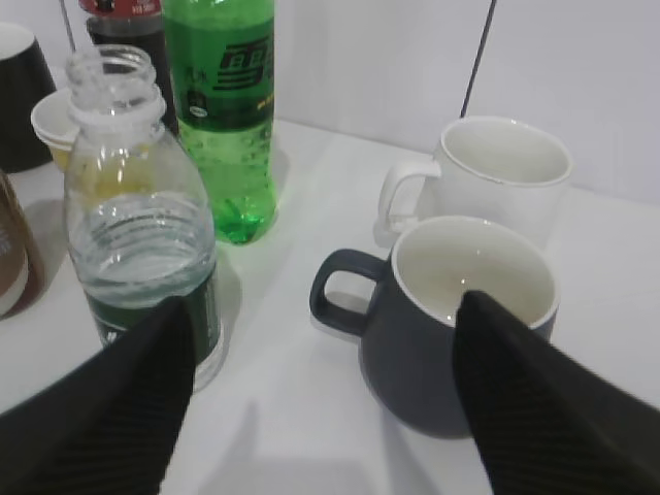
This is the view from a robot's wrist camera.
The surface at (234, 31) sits 26 centimetres from the camera.
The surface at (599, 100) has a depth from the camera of 39 centimetres.
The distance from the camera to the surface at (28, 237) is 29 centimetres.
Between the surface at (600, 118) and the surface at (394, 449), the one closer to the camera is the surface at (394, 449).
